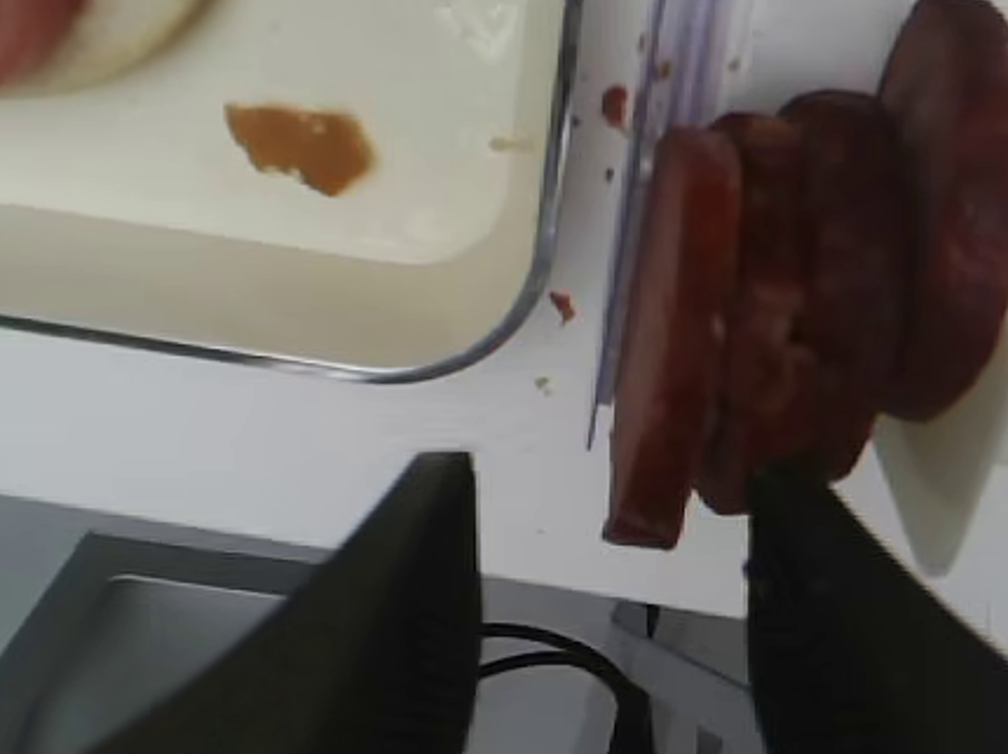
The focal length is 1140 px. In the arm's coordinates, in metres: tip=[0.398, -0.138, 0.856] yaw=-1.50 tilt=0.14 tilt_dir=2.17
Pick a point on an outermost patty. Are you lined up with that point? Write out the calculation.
Outermost patty: at (666, 326)
Where the gripper would land: (636, 416)
Offset right in the image ≈ 0.003 m
Offset up in the image ≈ 0.012 m
Image right, in the arm's axes = (cos(yaw), sin(yaw)) = (cos(-1.50), sin(-1.50)) = (0.071, -0.997)
Image up, in the arm's axes = (-sin(yaw), cos(yaw)) = (0.997, 0.071)
Move = offset right * image right + offset up * image up = 0.003 * (0.071, -0.997) + 0.012 * (0.997, 0.071) = (0.012, -0.002) m
Target = tip + move = (0.398, -0.138) + (0.012, -0.002) = (0.410, -0.140) m
Length of the move = sqrt(0.012^2 + (-0.002)^2) = 0.012 m
Lined up (within 0.02 m)? 0.012 < 0.02, so yes
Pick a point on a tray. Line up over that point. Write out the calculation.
Tray: at (448, 8)
Where the gripper would land: (636, 416)
Offset right in the image ≈ -0.039 m
Offset up in the image ≈ 0.032 m
Image right, in the arm's axes = (cos(yaw), sin(yaw)) = (cos(-1.50), sin(-1.50)) = (0.071, -0.997)
Image up, in the arm's axes = (-sin(yaw), cos(yaw)) = (0.997, 0.071)
Move = offset right * image right + offset up * image up = -0.039 * (0.071, -0.997) + 0.032 * (0.997, 0.071) = (0.029, 0.041) m
Target = tip + move = (0.398, -0.138) + (0.029, 0.041) = (0.427, -0.097) m
Length of the move = sqrt(0.029^2 + 0.041^2) = 0.050 m
Lined up before the move (within 0.02 m)? 0.050 >= 0.02, so no
